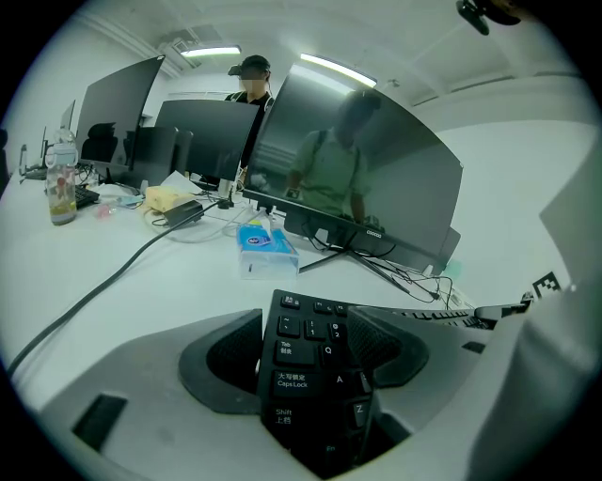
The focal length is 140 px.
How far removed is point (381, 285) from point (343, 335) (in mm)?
295

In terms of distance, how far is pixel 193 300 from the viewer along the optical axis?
0.141 m

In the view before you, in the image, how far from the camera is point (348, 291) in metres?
0.266

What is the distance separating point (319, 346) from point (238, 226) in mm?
263

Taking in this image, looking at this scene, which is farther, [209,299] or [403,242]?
[403,242]

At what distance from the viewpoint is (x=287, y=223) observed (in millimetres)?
420

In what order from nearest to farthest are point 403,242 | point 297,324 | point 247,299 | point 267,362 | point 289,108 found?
point 267,362 → point 297,324 → point 247,299 → point 289,108 → point 403,242

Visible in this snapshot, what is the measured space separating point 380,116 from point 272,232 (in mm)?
363

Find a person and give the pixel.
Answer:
(249, 81)

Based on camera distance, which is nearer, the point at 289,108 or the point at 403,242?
the point at 289,108

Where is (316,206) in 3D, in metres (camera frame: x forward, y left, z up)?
(0.283, -0.024, 0.067)

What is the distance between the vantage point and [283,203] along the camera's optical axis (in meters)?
0.272

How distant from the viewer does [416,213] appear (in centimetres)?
31.9

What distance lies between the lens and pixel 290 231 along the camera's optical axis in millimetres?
430

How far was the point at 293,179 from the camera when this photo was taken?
263 millimetres

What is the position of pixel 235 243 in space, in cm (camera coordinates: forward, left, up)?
(29.4, 15.1, -1.0)

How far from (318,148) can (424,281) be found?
0.614 metres

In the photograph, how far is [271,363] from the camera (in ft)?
0.219
